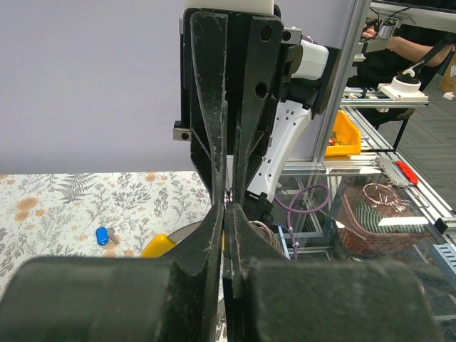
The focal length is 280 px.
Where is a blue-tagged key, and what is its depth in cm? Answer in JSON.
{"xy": [102, 231], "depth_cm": 60.3}
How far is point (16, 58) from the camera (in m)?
0.627
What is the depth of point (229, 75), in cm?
17.1
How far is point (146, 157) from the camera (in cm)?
82.0
